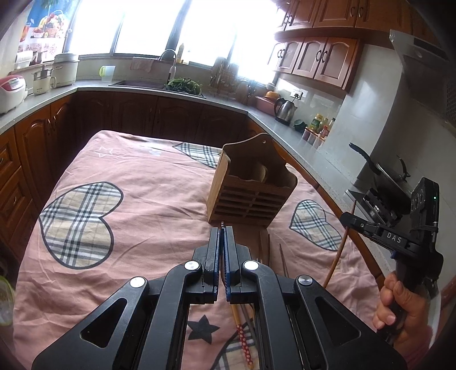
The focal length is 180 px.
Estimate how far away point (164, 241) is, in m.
0.27
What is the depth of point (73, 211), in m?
0.24
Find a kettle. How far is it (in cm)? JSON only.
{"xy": [287, 109], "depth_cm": 137.7}
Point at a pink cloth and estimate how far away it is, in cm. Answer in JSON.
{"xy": [159, 222], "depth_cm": 30.2}
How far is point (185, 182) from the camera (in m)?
0.42
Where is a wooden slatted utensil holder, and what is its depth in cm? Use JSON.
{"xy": [252, 181], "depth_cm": 29.8}
